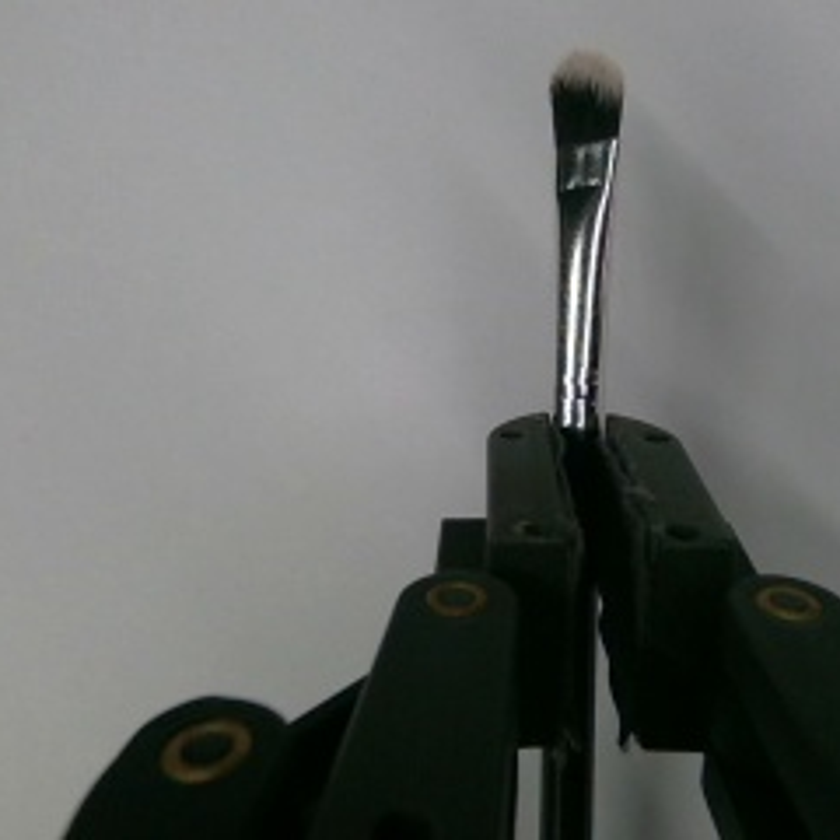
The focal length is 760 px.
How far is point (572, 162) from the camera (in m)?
0.087
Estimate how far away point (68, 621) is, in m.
0.141
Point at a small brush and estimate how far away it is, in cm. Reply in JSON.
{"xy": [586, 78], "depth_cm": 8.4}
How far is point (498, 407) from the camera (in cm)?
13.9
